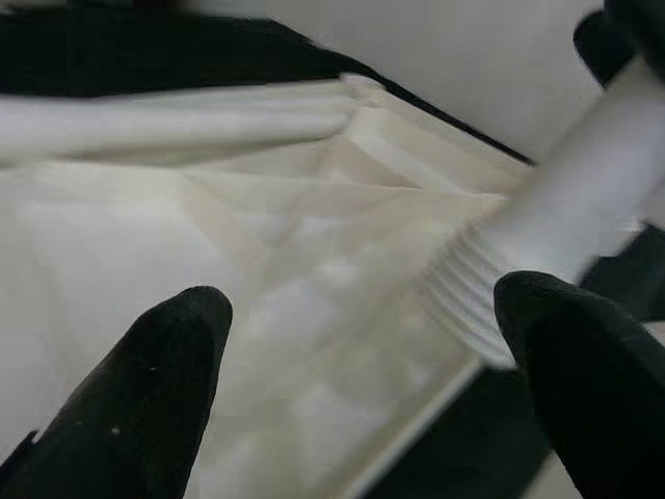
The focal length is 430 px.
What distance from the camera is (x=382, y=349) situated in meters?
0.225

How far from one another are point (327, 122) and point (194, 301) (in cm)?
38.5

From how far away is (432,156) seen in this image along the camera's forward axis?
0.447m

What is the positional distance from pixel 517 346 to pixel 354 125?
0.413 metres

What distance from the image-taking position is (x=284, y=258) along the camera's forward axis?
26.6 cm

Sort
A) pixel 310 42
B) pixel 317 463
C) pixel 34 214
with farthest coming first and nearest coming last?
pixel 310 42, pixel 34 214, pixel 317 463

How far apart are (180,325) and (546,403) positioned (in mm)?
66

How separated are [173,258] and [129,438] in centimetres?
19.8

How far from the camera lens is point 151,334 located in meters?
0.071

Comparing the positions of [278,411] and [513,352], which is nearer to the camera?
[513,352]

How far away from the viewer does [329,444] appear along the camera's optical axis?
0.593 ft

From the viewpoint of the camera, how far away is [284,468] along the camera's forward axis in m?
0.169

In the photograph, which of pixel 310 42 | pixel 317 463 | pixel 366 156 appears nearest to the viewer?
pixel 317 463

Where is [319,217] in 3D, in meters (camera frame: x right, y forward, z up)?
(-0.014, 0.305, 0.022)

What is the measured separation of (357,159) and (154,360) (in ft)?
1.239

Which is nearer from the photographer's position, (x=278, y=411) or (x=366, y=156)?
(x=278, y=411)

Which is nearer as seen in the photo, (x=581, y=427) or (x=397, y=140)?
(x=581, y=427)

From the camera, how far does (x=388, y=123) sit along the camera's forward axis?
48.5cm

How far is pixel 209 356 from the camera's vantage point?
85 millimetres

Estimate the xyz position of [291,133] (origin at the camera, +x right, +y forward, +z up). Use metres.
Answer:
(-0.045, 0.403, 0.109)

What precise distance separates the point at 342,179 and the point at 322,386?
229mm

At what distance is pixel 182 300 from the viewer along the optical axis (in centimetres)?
8.5

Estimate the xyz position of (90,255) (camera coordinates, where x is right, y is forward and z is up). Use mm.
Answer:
(-137, 233, -3)
